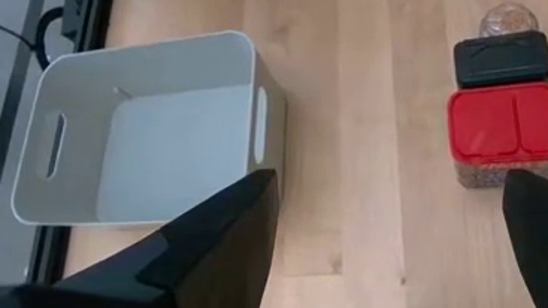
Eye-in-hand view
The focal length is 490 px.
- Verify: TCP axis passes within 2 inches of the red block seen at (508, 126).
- no
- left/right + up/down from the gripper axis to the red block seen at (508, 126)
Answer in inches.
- right: 3 inches and down: 2 inches
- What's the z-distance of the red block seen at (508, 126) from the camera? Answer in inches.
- ~11 inches
